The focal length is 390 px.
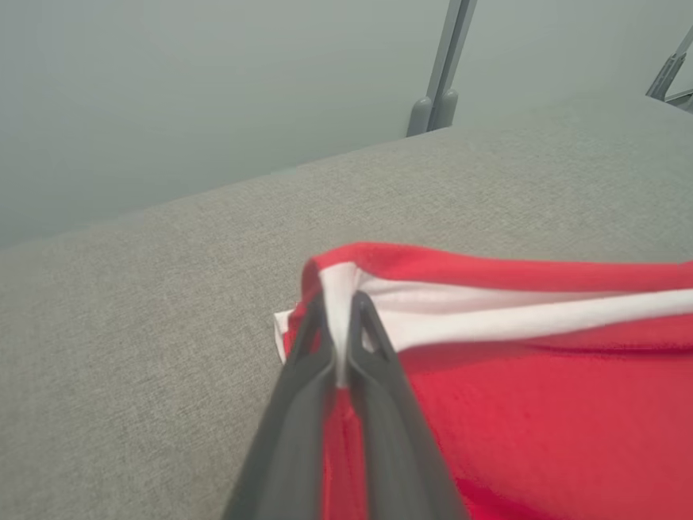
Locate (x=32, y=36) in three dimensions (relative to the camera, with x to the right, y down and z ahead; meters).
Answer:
(-0.276, -0.197, 0.322)

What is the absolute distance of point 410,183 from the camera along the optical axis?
0.295m

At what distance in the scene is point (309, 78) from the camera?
516 mm

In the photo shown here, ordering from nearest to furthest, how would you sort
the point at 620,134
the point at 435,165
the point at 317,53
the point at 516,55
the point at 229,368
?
the point at 229,368 → the point at 435,165 → the point at 620,134 → the point at 317,53 → the point at 516,55

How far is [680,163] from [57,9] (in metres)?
0.595

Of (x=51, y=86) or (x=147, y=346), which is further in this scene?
(x=51, y=86)

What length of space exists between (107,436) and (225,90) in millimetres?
416

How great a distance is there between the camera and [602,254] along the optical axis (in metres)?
0.253

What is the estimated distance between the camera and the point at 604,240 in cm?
26.4

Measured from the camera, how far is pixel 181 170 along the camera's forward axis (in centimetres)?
49.9

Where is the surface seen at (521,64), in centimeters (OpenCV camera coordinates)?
(34.3, -38.6, 75.7)

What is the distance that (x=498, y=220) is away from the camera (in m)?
0.269

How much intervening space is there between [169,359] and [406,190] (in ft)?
0.629

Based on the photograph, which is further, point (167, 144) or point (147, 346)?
point (167, 144)

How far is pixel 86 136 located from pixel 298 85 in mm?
258

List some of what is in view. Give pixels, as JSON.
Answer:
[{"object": "garment", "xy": [632, 415]}]

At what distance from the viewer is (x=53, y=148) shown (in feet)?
1.296

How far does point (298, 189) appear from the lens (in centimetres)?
27.9
